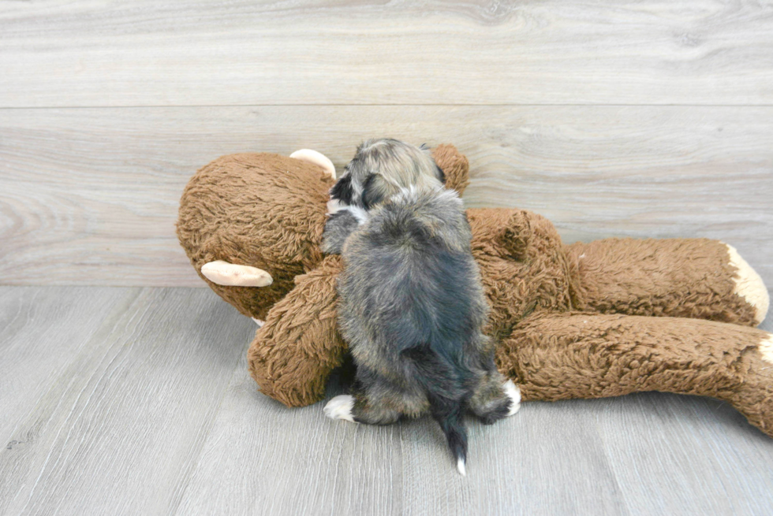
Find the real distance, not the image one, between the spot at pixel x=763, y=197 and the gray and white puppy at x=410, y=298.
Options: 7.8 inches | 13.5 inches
13.5 inches
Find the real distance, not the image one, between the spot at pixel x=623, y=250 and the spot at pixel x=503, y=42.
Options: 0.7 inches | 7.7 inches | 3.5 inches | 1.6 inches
7.7 inches
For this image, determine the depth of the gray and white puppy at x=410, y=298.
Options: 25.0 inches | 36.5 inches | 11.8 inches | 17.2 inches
17.2 inches
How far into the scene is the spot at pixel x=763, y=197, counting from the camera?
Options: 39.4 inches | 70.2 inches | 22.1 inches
22.1 inches
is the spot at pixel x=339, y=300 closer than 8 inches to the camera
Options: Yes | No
No
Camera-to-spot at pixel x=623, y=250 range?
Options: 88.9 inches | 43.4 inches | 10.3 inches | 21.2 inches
21.2 inches
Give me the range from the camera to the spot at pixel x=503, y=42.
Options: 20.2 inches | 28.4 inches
20.2 inches
